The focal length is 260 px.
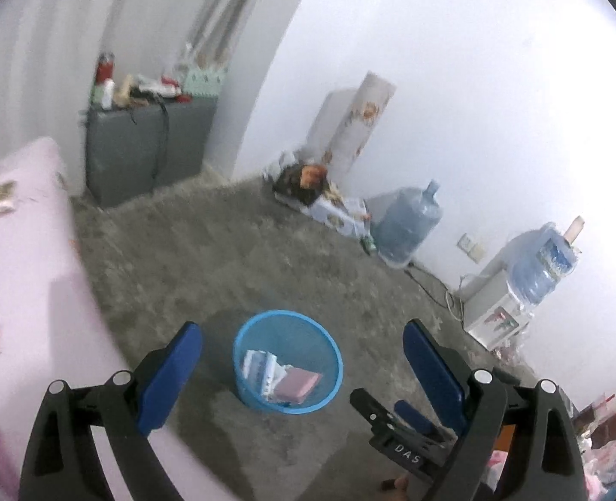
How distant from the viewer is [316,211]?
1.328 metres

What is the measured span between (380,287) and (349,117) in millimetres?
852

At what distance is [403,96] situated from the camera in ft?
3.813

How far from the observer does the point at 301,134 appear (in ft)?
4.892

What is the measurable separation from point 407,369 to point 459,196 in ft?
3.079

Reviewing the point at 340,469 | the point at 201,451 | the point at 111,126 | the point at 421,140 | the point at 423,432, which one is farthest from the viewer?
the point at 421,140

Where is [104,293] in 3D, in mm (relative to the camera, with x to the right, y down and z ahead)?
(-619, 128, 620)

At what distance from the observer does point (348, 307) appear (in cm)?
101.3

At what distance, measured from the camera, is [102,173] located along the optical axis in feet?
2.359

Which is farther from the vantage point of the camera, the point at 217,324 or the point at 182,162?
the point at 182,162

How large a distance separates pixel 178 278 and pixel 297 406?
0.546m

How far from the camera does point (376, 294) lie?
1141mm

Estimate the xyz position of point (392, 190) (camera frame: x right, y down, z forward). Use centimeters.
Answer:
(47.6, -33.7, 141.0)

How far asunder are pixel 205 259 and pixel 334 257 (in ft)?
1.891

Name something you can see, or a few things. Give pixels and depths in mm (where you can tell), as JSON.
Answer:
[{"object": "pink mesh sheet", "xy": [297, 385]}, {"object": "blue-and-white tablet box", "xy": [259, 367], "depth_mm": 606}, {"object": "pink cloth", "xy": [14, 280]}, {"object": "grey cabinet", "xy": [142, 146], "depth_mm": 798}, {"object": "dispenser", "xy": [499, 310], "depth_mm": 1105}, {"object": "blue mesh waste basket", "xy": [331, 357]}]

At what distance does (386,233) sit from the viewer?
1348mm

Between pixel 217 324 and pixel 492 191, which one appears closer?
pixel 217 324

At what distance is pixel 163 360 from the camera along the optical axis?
0.263ft
